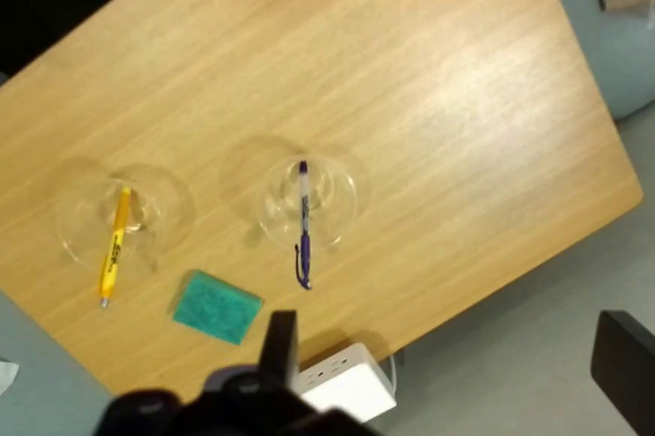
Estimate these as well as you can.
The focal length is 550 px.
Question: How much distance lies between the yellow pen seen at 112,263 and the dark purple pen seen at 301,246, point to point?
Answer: 19.3 centimetres.

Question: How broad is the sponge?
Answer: 8.1 centimetres.

